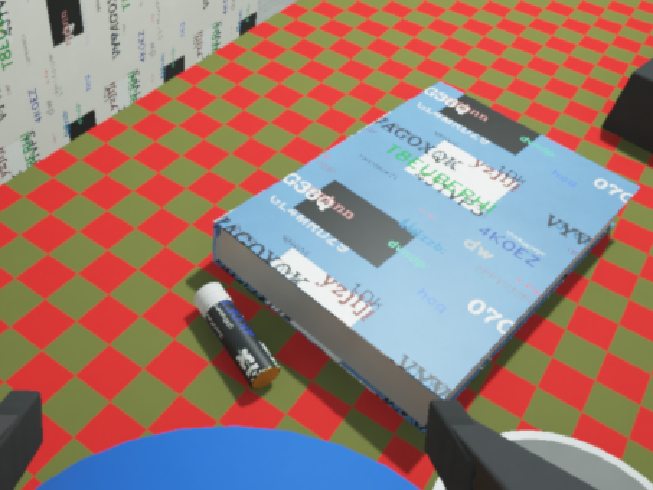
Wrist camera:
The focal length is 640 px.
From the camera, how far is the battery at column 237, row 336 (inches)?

10.3 inches

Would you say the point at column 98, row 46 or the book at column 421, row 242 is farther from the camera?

the point at column 98, row 46

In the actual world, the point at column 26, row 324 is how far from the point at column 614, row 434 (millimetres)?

252 millimetres

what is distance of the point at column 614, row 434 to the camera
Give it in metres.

0.276 metres

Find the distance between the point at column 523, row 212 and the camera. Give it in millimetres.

324 millimetres

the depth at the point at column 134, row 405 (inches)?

9.7 inches

